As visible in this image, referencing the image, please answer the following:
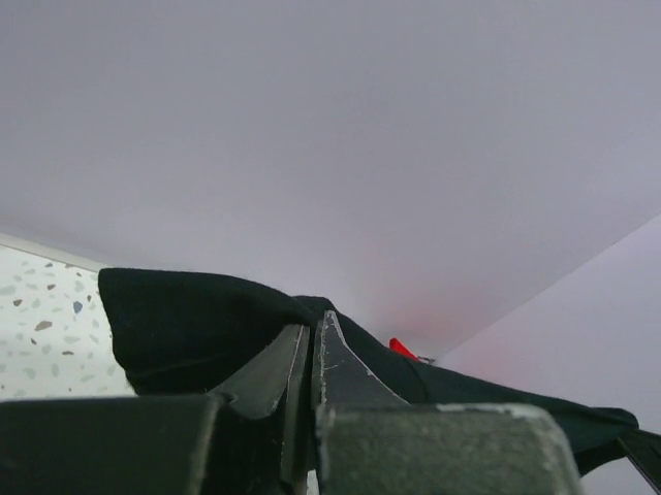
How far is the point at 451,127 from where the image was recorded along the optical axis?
585 millimetres

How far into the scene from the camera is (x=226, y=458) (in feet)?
0.13

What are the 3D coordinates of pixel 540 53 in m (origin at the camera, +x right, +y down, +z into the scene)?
(0.264, -0.256, 0.516)

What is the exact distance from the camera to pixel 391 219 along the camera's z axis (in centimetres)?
70.8

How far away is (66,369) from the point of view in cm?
55.4

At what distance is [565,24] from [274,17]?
357mm

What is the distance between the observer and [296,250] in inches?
29.17

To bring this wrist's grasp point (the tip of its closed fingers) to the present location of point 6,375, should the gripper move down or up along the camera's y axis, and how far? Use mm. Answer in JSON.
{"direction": "down", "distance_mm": 136}

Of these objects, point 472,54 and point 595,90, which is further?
point 595,90

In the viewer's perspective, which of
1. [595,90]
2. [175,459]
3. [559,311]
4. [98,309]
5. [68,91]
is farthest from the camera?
[559,311]

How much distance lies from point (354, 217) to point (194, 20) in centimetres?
37.2

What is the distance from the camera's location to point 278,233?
0.70m

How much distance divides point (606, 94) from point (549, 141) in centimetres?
9.3

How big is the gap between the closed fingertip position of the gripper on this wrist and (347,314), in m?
0.77

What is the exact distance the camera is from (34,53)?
458 mm

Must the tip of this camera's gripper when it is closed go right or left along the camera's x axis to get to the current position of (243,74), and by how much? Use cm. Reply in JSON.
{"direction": "left", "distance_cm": 11.0}

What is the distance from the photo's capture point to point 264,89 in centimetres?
51.7

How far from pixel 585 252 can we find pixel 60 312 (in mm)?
969

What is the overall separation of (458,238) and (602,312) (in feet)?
1.11

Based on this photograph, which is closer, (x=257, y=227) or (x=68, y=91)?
(x=68, y=91)

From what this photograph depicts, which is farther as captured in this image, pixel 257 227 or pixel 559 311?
pixel 559 311

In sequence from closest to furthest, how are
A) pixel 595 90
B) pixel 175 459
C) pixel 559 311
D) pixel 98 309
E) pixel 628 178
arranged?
1. pixel 175 459
2. pixel 595 90
3. pixel 98 309
4. pixel 628 178
5. pixel 559 311

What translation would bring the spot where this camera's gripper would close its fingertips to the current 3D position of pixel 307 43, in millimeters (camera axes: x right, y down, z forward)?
(-28, -274, 333)

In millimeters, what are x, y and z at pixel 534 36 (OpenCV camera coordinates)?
(247, -269, 499)

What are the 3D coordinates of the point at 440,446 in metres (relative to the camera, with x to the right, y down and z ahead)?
(0.008, 0.015, 0.031)

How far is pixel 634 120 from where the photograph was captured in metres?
0.61

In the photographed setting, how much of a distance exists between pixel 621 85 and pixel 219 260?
0.69 metres
